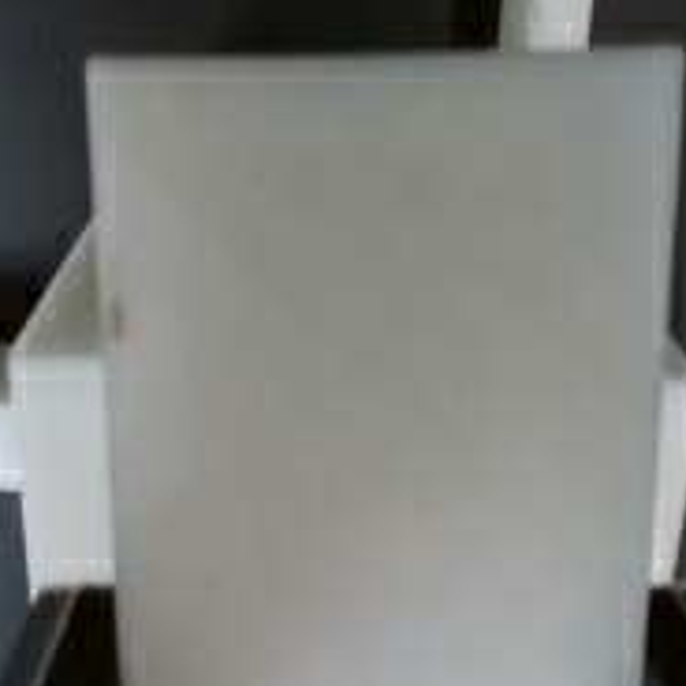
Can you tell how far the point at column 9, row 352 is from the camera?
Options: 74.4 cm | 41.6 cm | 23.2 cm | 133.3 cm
23.2 cm
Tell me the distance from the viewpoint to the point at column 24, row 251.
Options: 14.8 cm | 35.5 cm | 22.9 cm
22.9 cm
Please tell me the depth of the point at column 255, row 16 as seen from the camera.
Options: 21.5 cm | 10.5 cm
21.5 cm
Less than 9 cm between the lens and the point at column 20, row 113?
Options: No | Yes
No
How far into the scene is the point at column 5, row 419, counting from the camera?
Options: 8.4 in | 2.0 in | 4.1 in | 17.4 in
8.4 in
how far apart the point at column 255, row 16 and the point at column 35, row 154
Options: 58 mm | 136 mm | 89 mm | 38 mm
89 mm
